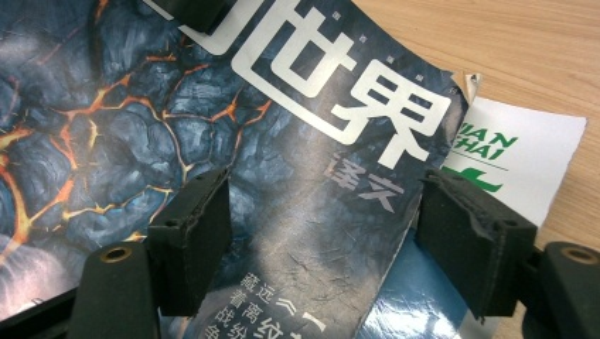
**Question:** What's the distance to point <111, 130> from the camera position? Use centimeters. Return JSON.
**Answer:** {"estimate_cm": 12.0}

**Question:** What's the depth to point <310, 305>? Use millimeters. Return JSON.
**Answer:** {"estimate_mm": 98}

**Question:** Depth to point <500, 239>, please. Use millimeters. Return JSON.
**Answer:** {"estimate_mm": 62}

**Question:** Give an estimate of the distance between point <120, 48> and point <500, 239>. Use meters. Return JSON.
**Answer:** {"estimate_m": 0.146}

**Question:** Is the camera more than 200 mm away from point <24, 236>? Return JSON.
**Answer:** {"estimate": false}

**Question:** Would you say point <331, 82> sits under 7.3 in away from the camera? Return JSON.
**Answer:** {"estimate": true}

